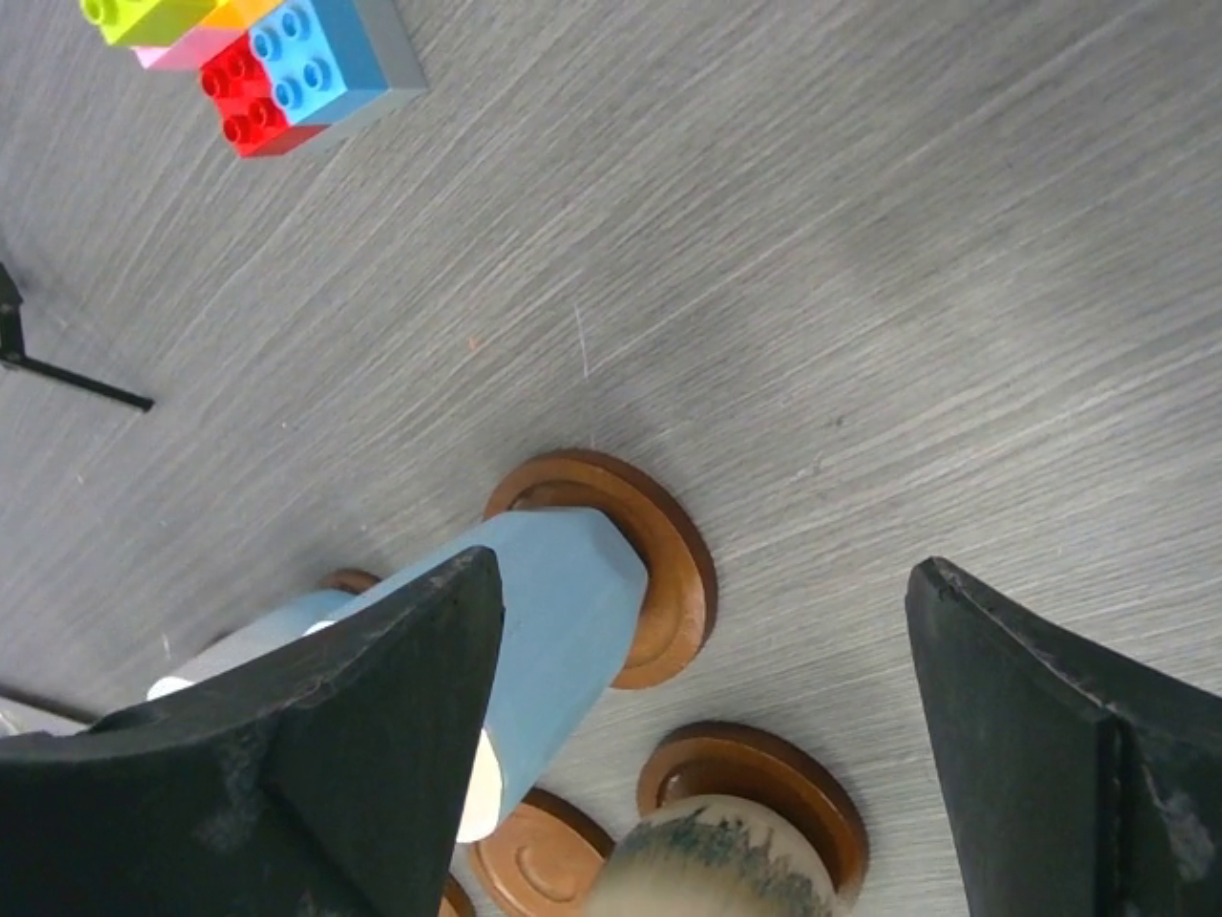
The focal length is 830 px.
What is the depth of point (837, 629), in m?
0.32
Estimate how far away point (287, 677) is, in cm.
8.7
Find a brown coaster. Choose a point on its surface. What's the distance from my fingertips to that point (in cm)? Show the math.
Where the fingertips would meet: pixel (702, 569), depth ≈ 14.9 cm
Brown coaster: pixel (715, 759), depth ≈ 35.6 cm
Forward = object depth - fingertip depth = 35.6 - 14.9 = 20.7 cm
Right of the fingertips ≈ 0.1 cm
Down from the fingertips ≈ 10.7 cm
Distance = √(forward² + right² + down²) = √(20.7² + 0.1² + 10.7²) = 23.3 cm
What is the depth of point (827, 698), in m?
0.33
